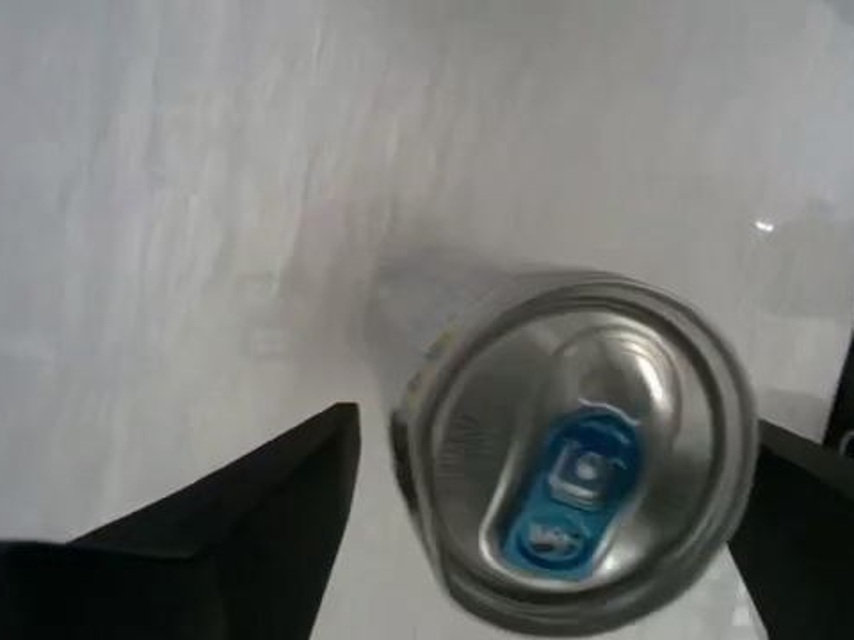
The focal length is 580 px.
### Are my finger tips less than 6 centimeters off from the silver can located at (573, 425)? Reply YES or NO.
YES

